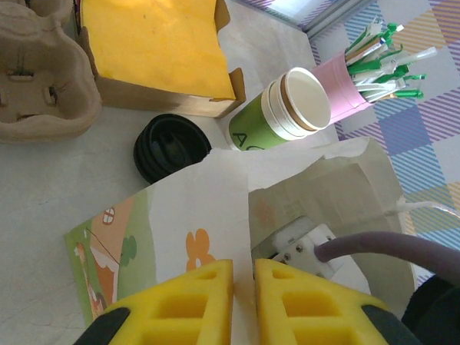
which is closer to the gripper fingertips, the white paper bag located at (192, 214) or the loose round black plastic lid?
The white paper bag
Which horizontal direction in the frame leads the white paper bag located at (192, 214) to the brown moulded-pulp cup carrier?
Left
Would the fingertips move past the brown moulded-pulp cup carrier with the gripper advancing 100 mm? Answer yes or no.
No
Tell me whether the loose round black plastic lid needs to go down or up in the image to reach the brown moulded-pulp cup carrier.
Up
